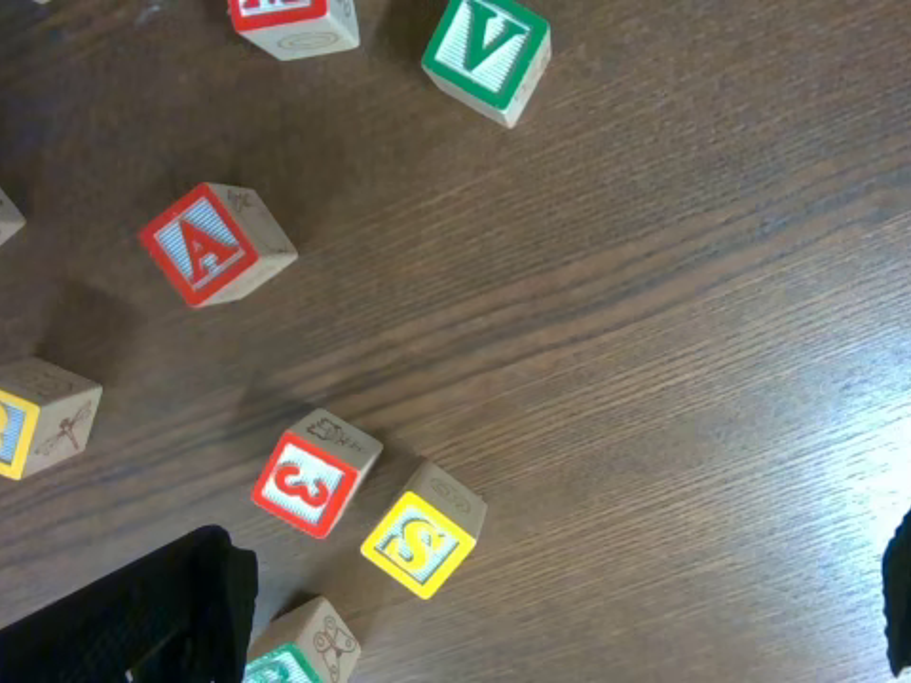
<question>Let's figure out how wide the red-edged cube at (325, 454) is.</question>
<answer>Approximately 3.1 centimeters</answer>
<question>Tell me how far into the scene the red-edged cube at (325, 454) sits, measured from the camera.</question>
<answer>Approximately 21.0 centimeters</answer>
